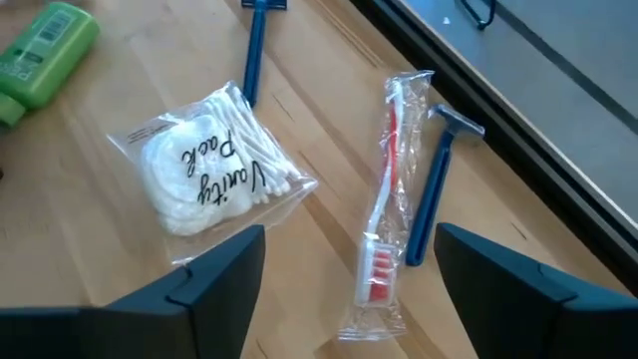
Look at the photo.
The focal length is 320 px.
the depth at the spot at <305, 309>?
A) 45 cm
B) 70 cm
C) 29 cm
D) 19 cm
D
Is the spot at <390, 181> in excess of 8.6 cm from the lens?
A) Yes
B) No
A
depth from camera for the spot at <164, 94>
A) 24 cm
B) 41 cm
A
